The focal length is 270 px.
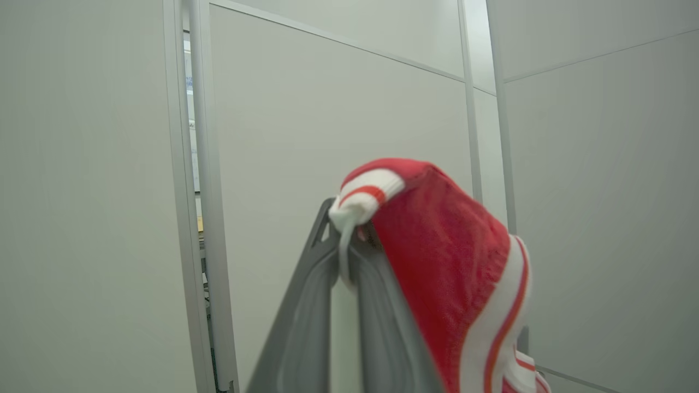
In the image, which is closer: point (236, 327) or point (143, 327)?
point (143, 327)

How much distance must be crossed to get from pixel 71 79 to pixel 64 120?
61mm

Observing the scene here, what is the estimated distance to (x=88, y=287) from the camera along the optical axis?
0.377 m

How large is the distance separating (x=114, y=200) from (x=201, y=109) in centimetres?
19.4

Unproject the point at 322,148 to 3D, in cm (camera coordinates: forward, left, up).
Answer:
(58.0, 5.7, 8.7)

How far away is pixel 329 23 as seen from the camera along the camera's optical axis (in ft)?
1.940

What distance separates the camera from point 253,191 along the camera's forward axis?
0.499m

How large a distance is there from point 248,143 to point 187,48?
0.187 m

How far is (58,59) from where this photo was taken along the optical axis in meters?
0.352

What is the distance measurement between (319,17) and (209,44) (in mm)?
248

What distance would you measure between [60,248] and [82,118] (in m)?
0.189

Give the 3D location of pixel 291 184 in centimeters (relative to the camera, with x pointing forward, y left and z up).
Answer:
(54.0, 11.4, 0.7)

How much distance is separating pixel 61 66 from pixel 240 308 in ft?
1.525

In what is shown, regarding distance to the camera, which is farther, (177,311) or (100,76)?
(177,311)

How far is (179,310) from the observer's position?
439 millimetres

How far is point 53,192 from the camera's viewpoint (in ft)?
1.161

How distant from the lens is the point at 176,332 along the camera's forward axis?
17.21 inches

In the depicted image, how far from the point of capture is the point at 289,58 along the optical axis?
532 millimetres

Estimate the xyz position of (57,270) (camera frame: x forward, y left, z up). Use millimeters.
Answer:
(356, 413, -117)

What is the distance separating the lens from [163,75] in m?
0.428
